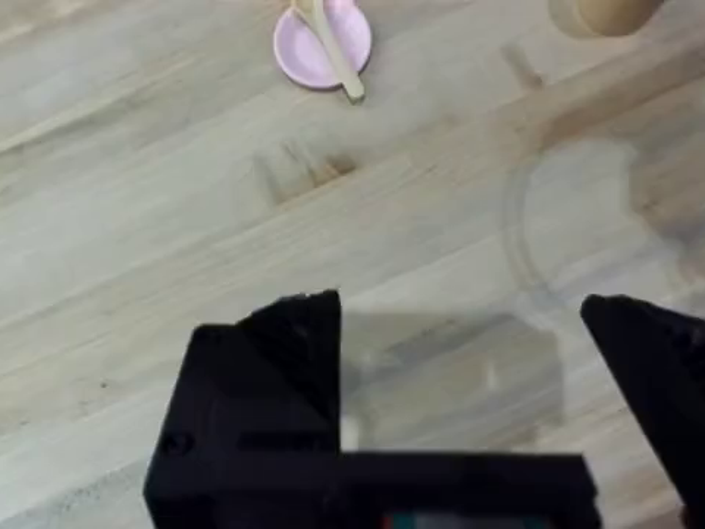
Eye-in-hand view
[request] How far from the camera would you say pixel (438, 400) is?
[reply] ~40 centimetres
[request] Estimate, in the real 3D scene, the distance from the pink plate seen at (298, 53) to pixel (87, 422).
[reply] ~34 centimetres
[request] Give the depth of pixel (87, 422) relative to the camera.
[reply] ~41 centimetres
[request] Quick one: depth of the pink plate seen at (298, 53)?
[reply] ~44 centimetres
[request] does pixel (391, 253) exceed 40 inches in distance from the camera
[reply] Nope
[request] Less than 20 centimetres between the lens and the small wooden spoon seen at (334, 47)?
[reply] Nope
